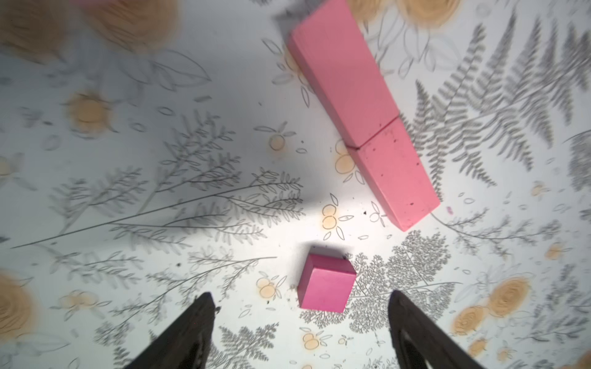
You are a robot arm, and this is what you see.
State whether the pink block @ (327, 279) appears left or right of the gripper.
right
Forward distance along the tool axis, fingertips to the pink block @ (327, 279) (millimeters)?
28 mm
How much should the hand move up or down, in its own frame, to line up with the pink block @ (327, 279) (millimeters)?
down: 21 mm
